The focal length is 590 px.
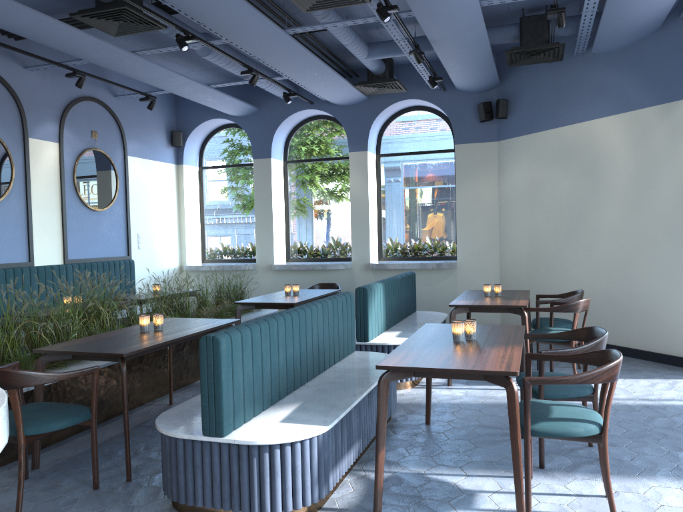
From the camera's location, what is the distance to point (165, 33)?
6179 mm

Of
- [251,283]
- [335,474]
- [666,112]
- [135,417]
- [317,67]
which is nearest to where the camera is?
[335,474]

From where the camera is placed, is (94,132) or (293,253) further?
(293,253)

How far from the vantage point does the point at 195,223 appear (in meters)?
10.2

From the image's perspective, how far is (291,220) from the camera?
9845 mm

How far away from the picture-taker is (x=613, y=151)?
6.61 metres

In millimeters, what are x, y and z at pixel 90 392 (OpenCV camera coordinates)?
(-1907, 1036, 4491)

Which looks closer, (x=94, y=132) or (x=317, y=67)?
(x=317, y=67)

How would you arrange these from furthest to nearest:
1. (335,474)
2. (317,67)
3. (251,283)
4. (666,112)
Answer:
(251,283)
(317,67)
(666,112)
(335,474)

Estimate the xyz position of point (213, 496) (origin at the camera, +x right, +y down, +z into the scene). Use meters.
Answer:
(-0.63, 1.19, 2.93)

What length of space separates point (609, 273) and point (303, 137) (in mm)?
5209

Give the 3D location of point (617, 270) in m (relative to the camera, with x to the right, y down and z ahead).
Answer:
(3.09, 0.16, 6.61)

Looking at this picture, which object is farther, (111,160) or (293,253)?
(293,253)

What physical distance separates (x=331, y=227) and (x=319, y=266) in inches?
39.1

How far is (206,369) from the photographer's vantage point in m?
2.88

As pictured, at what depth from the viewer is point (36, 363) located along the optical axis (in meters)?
3.71

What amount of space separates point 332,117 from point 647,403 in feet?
21.0

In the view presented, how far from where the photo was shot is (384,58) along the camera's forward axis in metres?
7.25

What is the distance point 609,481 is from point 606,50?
207 inches

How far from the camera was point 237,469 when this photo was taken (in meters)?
2.89

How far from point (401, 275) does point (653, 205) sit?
2753 millimetres

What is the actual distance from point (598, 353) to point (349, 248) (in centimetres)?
654

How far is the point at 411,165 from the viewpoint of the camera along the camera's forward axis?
9.17 meters
